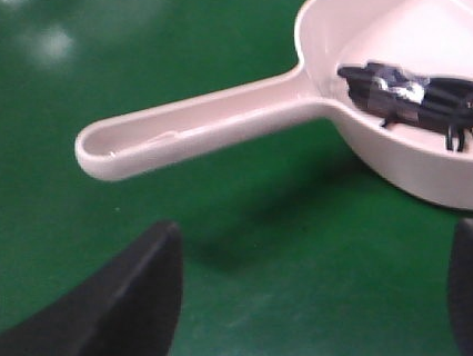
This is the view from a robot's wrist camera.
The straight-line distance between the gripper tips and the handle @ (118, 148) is 17.8 cm.
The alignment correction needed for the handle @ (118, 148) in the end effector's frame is 9.5 cm left and 4.0 cm down.
